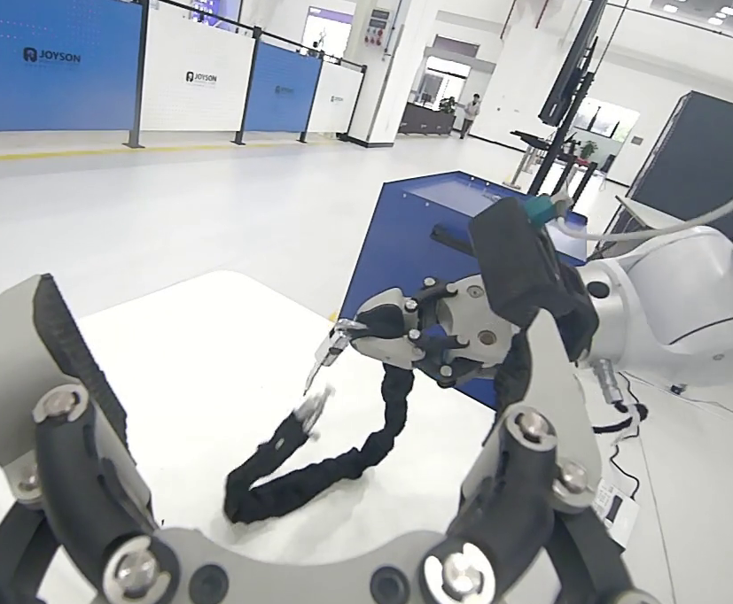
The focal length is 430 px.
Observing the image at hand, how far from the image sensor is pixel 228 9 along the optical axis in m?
5.441

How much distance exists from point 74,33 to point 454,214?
3068 mm

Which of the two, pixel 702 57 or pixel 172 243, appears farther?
pixel 702 57

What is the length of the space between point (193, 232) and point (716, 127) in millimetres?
3612

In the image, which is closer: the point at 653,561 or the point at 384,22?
the point at 653,561

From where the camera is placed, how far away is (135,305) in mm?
595

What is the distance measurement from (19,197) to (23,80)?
0.947 metres

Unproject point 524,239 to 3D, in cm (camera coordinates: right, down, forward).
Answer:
(8.0, -3.2, 22.9)

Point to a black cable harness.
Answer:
(328, 474)

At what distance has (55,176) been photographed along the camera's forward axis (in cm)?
233.2

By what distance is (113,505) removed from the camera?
0.066 metres

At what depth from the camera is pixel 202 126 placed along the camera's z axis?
3776mm

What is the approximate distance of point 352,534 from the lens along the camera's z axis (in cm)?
41.1

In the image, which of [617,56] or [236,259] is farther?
[617,56]

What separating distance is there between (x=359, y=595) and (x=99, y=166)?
3403 millimetres

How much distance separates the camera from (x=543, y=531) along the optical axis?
0.245 ft

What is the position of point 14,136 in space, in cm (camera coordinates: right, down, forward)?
(-249.5, -118.3, 259.1)

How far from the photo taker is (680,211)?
10.903ft
